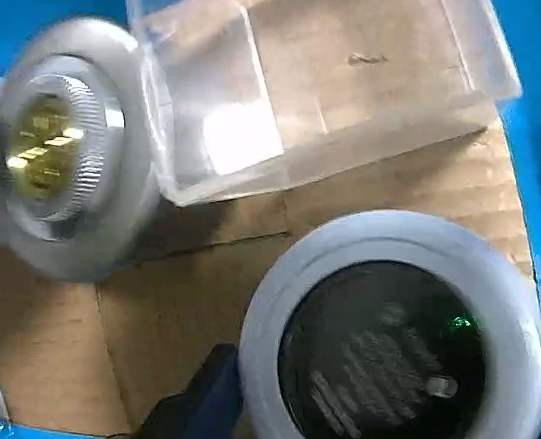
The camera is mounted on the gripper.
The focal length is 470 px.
depth reading for point (476,419) - 82 millimeters.
point (59,254) distance from lens - 113 millimeters.
deeper of point (445,412) and point (74,36) - Point (74,36).
3D dist point (476,419) to point (74,36) - 129 millimeters.
distance camera to point (42,157) - 103 millimeters.
viewer distance to point (49,77) - 102 millimeters.
